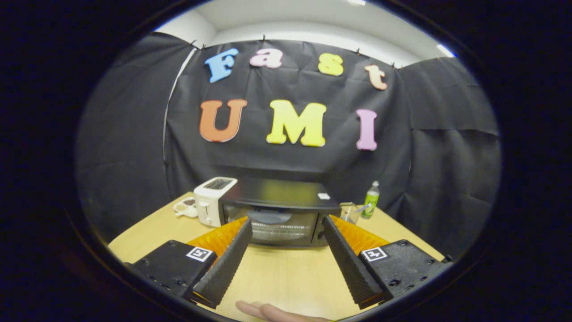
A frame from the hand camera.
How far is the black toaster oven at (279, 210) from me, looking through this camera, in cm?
32.0 cm
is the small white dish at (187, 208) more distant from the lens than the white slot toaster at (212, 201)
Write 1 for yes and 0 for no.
1
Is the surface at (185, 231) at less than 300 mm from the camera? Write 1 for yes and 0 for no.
0
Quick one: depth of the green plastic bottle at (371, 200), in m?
0.535 m
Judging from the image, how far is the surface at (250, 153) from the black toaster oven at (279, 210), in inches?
21.7 in
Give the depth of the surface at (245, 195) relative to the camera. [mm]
370 mm
